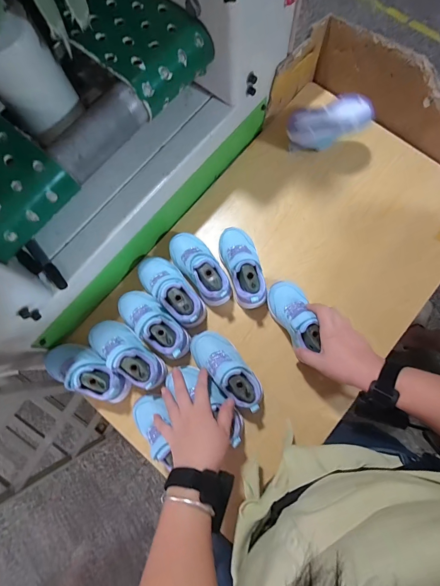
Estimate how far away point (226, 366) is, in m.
0.504
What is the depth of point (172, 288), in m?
0.522
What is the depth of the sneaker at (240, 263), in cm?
57.0
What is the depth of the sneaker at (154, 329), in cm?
54.0
